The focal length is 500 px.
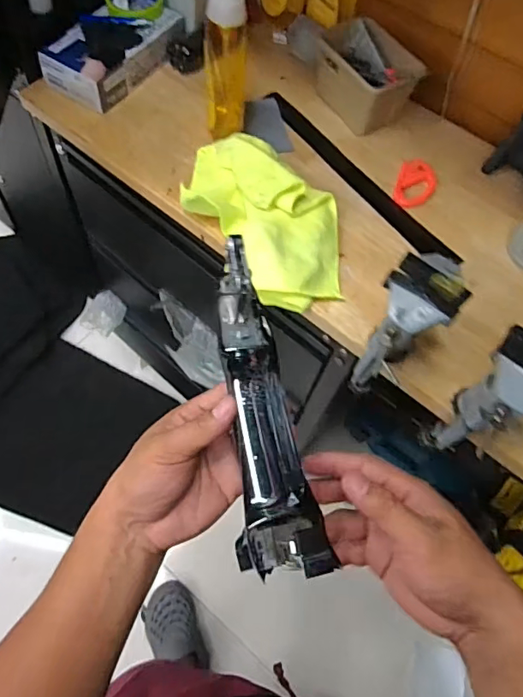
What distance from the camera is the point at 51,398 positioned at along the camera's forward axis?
56.91 inches

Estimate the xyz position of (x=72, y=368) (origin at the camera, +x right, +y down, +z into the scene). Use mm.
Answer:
(-555, 56, 1458)

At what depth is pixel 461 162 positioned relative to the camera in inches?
31.86

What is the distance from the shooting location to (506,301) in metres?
0.694

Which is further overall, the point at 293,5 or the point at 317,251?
the point at 293,5

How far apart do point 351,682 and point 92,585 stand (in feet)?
3.331

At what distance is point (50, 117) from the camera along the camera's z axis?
0.769 m

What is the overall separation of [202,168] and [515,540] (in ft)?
3.292

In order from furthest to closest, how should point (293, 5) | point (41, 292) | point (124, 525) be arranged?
point (41, 292)
point (293, 5)
point (124, 525)

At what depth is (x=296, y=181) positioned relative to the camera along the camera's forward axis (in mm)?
670

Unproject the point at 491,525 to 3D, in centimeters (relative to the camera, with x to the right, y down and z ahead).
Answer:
(50.7, 38.9, 116.0)

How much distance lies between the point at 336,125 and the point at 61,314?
990 millimetres

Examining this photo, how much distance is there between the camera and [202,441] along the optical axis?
13.42 inches

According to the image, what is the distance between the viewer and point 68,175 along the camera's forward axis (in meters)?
0.918

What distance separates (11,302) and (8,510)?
1.915 ft

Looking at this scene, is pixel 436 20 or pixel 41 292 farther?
pixel 41 292

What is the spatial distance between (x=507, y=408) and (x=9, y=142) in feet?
4.444

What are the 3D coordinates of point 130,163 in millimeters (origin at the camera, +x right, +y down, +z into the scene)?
(-199, -282, 744)

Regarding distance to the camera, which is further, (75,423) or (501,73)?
(75,423)

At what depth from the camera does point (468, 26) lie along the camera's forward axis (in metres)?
0.759

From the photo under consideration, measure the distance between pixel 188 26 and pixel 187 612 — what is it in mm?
1204

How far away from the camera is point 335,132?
814mm

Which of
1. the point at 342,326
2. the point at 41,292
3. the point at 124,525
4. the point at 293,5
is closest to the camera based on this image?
the point at 124,525
